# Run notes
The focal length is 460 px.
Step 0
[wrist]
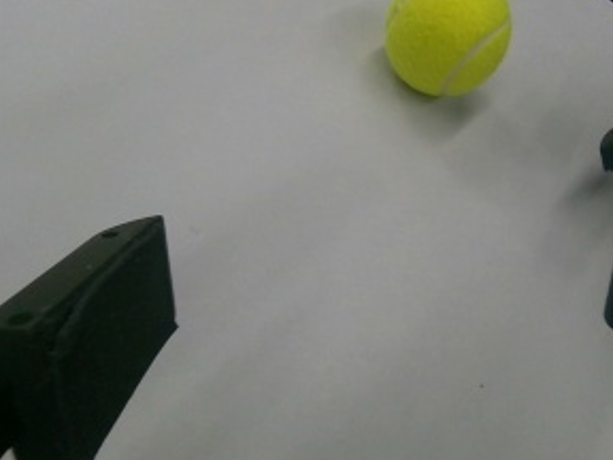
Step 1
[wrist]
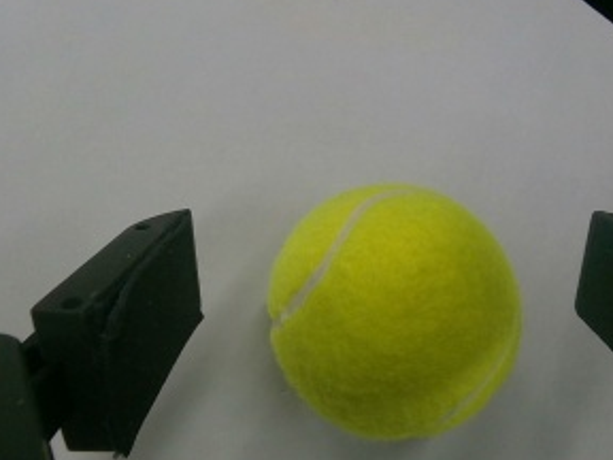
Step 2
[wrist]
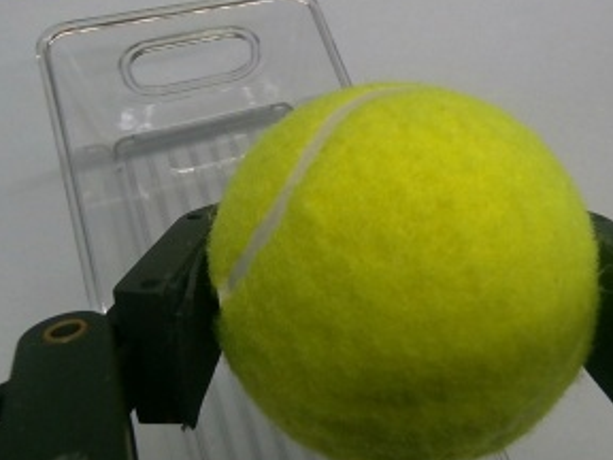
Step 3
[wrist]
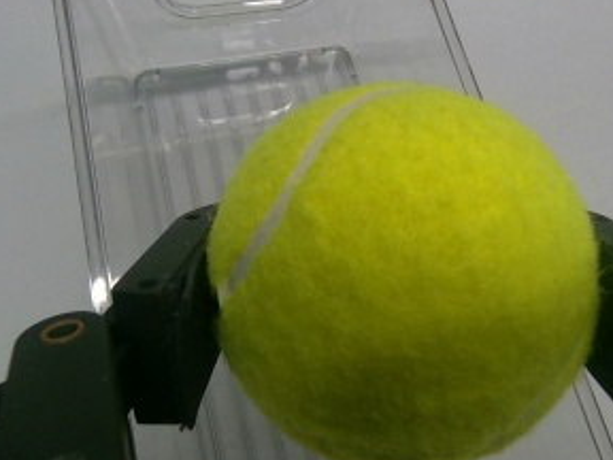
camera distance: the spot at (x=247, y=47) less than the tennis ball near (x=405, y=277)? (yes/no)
no
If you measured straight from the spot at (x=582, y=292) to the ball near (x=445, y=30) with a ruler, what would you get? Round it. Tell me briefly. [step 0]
About 15 cm.
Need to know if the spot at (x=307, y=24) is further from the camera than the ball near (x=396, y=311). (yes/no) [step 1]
yes
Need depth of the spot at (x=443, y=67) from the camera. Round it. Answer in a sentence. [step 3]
Its depth is about 21 cm.
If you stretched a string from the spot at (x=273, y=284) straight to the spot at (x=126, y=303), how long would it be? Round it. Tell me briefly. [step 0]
Approximately 12 cm.
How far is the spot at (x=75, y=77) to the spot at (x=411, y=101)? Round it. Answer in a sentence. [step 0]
I'd say 17 cm.
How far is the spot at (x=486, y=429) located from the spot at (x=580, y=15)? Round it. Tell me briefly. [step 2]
Looks like 32 cm.
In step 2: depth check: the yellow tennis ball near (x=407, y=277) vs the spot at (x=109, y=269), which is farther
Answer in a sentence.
That's the spot at (x=109, y=269).
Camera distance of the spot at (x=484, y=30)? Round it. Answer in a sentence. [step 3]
It's roughly 22 cm from the lens.
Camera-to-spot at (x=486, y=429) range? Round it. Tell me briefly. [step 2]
6 cm from the camera.
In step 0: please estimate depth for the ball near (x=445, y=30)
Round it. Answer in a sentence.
It's 22 cm away.
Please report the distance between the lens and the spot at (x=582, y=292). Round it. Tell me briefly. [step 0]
23 cm.
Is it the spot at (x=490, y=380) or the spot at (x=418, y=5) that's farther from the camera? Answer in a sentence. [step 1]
That's the spot at (x=418, y=5).
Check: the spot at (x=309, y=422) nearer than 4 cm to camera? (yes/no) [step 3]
no
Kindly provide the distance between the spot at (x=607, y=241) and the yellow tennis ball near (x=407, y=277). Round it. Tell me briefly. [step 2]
Somewhere around 5 cm.
